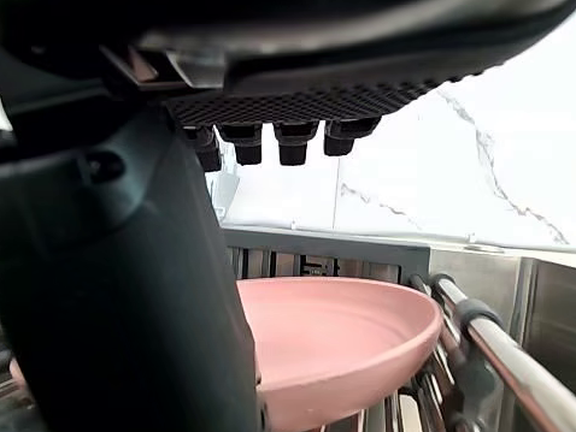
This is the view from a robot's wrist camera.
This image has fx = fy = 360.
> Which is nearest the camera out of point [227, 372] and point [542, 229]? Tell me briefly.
Point [227, 372] is closest.
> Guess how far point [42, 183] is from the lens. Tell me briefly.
I'd estimate 4.6cm.
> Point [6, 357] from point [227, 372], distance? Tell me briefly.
The distance is about 18.7cm.
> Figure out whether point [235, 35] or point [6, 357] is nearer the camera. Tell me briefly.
That's point [235, 35].
